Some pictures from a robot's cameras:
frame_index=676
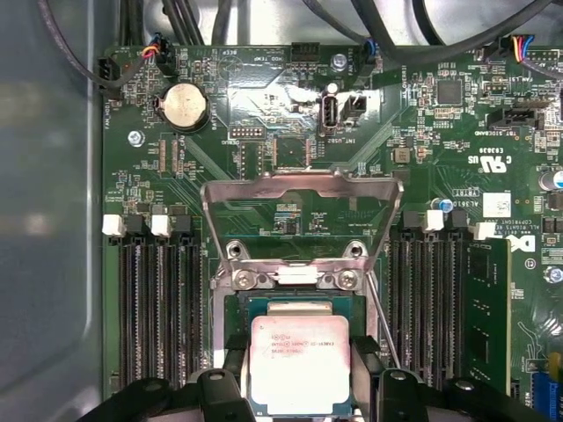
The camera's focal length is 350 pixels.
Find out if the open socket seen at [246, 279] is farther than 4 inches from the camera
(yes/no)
Yes
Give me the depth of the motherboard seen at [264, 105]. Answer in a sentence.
The depth is 6.5 inches.
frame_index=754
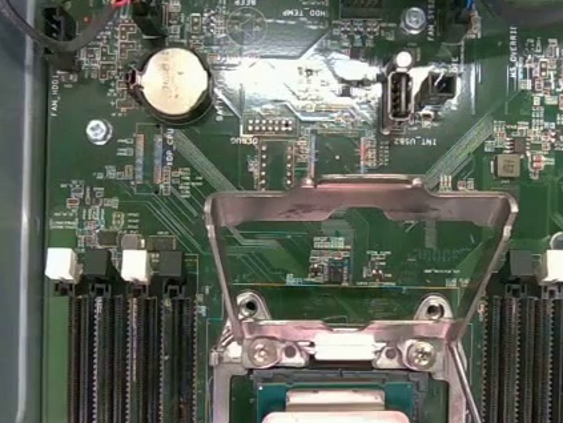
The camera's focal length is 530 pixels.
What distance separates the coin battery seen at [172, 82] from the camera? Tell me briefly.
Maybe 6.4 inches.
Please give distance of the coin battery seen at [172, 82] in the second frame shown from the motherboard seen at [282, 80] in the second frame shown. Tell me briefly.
Roughly 1.3 inches.
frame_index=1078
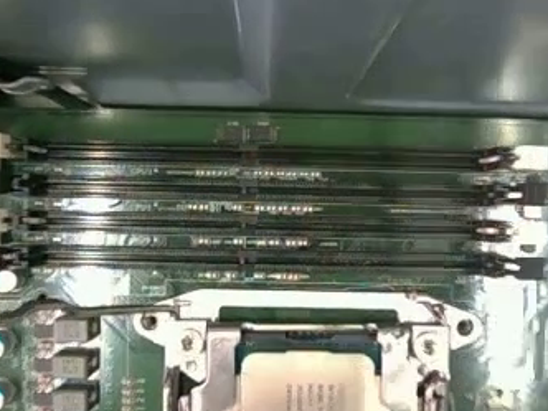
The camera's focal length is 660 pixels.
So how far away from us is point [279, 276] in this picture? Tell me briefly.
About 7.7 inches.
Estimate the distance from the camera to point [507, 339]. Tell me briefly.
Maybe 7.7 inches.
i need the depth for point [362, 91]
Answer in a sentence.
I'd estimate 7.0 inches.
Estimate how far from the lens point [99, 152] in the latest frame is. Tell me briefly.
Roughly 7.7 inches.
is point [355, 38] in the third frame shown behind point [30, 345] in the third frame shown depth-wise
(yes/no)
No
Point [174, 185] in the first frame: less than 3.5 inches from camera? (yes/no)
No
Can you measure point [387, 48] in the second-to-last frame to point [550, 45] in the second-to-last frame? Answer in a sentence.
It's about 2.0 inches.
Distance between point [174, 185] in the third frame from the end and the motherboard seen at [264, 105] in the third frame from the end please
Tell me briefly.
Roughly 2.2 inches in a straight line.
